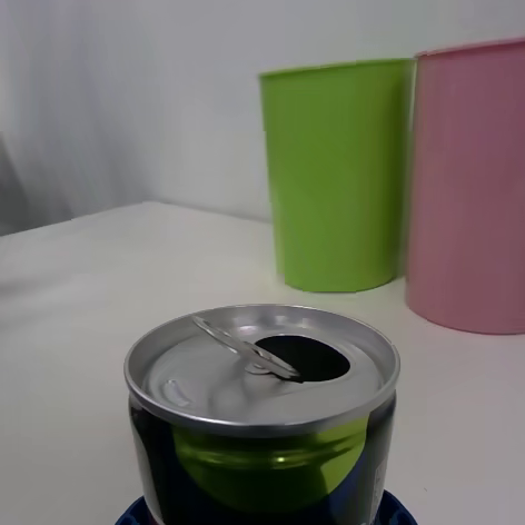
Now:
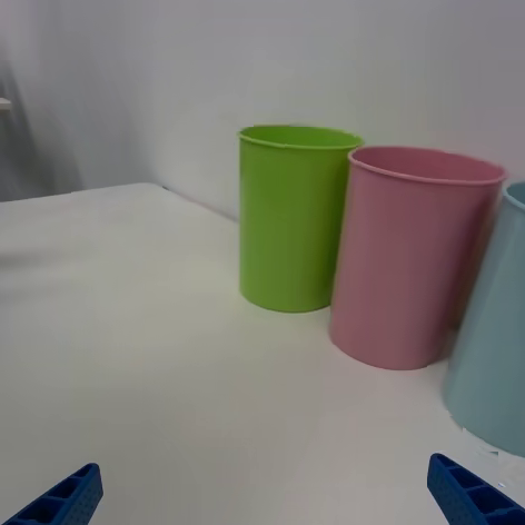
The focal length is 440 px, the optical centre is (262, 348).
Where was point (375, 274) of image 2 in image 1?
[480, 198]
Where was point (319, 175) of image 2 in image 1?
[372, 99]
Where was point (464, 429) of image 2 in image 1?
out of view
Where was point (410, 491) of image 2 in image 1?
out of view
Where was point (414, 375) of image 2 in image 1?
out of view
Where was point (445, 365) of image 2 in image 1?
out of view
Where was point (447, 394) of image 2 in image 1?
out of view
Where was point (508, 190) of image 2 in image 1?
out of view
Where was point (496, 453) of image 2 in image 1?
out of view
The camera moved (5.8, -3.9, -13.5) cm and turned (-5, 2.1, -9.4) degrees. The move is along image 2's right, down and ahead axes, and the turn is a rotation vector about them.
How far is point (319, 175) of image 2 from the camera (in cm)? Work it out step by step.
In image 1: (372, 99)
Lens distortion: small
With the camera's turn undone = (372, 99) rotated by (5, -2.1, 9.4) degrees = (404, 70)
Disparity in y = 70 - 175 = -105 px
Pixels from centre = 70 - 348 = -278 px
Depth = (focal length × move down - pixels from centre × move ahead) / disparity = (440 × (-3.9) - (-278) × (-13.5)) / (-105) = (-1716 - 3753) / (-105) = -5469 / (-105) = 52.1 cm
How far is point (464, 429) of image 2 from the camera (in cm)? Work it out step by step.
In image 1: out of view, so can't triangulate
Depth ≈ 44.7 cm
